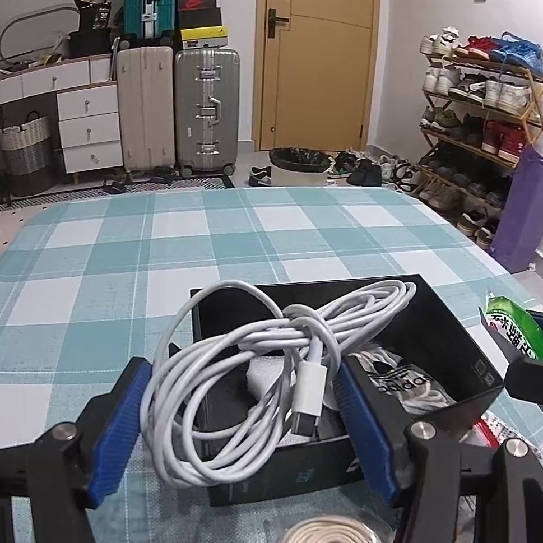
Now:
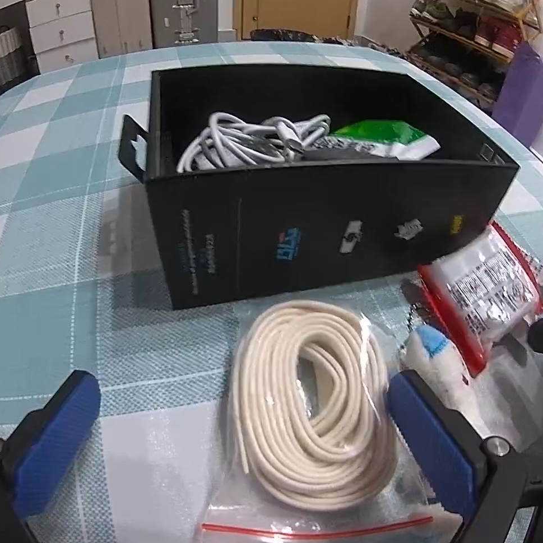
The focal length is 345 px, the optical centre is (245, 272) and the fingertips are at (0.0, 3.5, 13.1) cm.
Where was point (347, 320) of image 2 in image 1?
[358, 530]
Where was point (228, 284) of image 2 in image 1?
[257, 495]
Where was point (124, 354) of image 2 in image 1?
[172, 539]
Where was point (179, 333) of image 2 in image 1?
[216, 525]
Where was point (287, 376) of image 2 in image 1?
out of view
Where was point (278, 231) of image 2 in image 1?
[298, 471]
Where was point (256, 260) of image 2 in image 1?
[280, 484]
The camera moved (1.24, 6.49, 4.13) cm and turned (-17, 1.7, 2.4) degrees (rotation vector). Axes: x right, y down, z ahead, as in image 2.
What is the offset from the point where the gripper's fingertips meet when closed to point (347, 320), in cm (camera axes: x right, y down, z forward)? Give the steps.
In image 1: (358, 530)
Lens distortion: too large to triangulate
Depth ~ 12.8 cm
Right of the camera = (x - centre x) * depth / focal length = (347 - 245) * 12.8 / 345 = 3.8 cm
Down from the camera = (y - centre y) * depth / focal length = (320 - 272) * 12.8 / 345 = 1.8 cm
Offset = (right, down, depth) - fingertips = (3.8, 1.8, 12.8) - (0.0, 3.5, 13.1) = (3.8, -1.7, -0.3) cm
Would closing now pinch that exact spot? maybe
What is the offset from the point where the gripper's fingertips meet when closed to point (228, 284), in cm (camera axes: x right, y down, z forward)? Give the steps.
In image 1: (257, 495)
Lens distortion: too large to triangulate
Depth ~ 14.9 cm
Right of the camera = (x - centre x) * depth / focal length = (228 - 245) * 14.9 / 345 = -0.7 cm
Down from the camera = (y - centre y) * depth / focal length = (284 - 272) * 14.9 / 345 = 0.5 cm
Offset = (right, down, depth) - fingertips = (-0.7, 0.5, 14.9) - (0.0, 3.5, 13.1) = (-0.7, -3.0, 1.8) cm
Would closing now pinch that exact spot? no
